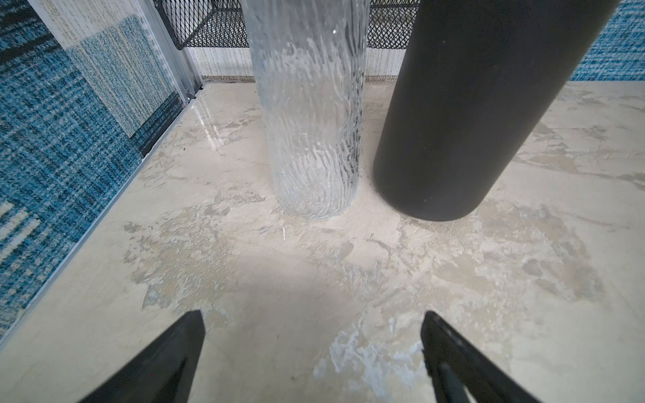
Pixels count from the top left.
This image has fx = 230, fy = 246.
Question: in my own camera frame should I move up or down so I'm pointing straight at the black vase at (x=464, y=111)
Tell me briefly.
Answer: That's a move up.

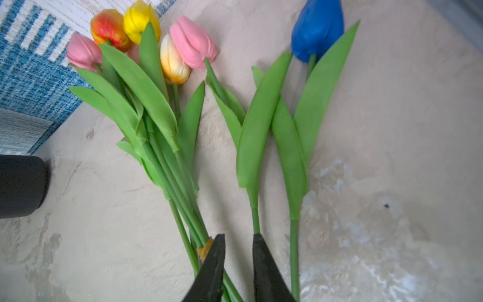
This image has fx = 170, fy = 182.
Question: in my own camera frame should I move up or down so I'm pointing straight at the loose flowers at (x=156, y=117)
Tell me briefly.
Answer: That's a move up.

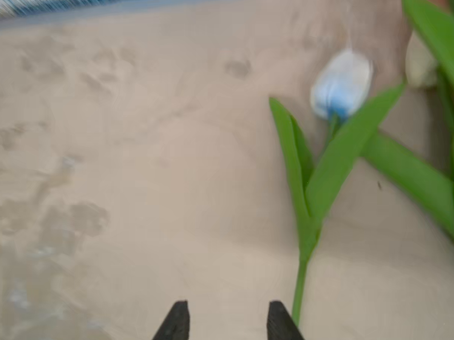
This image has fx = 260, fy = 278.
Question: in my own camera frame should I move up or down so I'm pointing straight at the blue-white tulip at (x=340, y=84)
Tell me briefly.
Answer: That's a move up.

